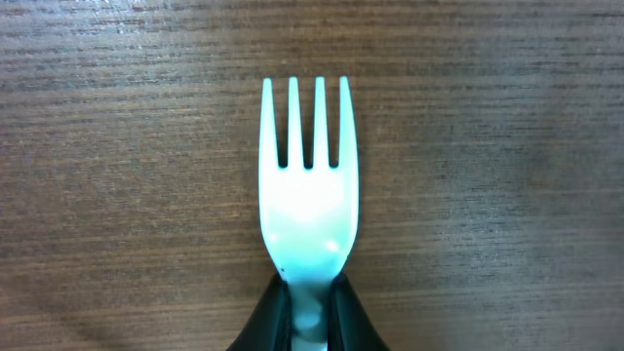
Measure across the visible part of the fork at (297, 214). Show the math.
Physical size ~ 2.5 cm
Edges: (259, 214), (358, 214)
Apparent size = 358 - 259 = 99 px
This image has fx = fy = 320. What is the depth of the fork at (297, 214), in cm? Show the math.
Distance = focal length * physical size / apparent size = 320 * 2.5 / 99 = 8.1 cm
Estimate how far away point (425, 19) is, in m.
0.070
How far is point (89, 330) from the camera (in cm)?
10.0
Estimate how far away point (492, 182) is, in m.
0.088
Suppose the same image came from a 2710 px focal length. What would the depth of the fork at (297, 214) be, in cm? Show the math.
Distance = focal length * physical size / apparent size = 2710 * 2.5 / 99 = 68.4 cm
